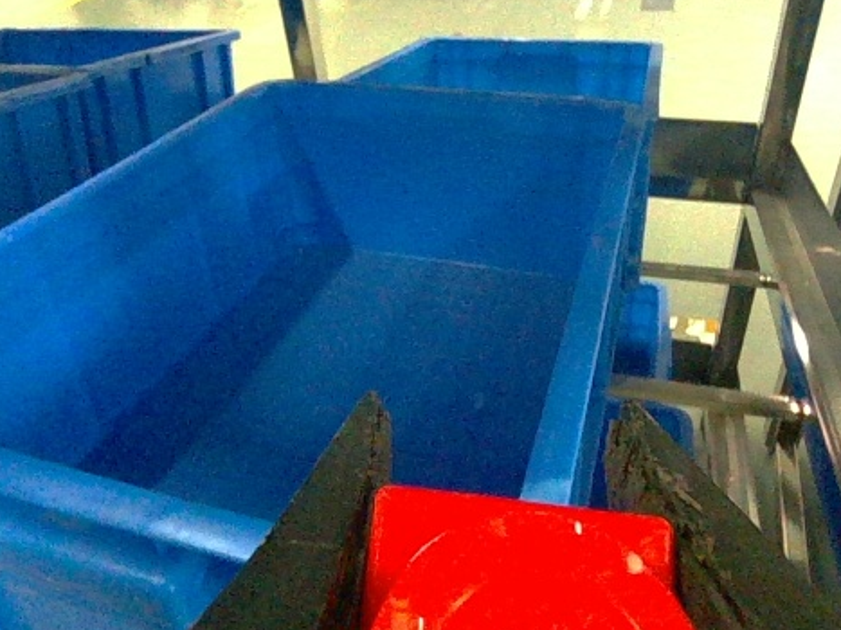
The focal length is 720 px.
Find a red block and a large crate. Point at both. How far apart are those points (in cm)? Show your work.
Red block: pixel (481, 580), depth ≈ 6.7 cm
Large crate: pixel (89, 409), depth ≈ 45.8 cm
Gap in the image plane ≈ 23.2 cm
Depth gap = 45.8 − 6.7 = 39.1 cm
Straight-line distance = √(gap in the image plane² + depth gap²) = √(23.2² + 39.1²) = 45.5 cm
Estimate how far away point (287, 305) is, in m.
0.614
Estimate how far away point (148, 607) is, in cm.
22.8
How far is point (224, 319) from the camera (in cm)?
59.6
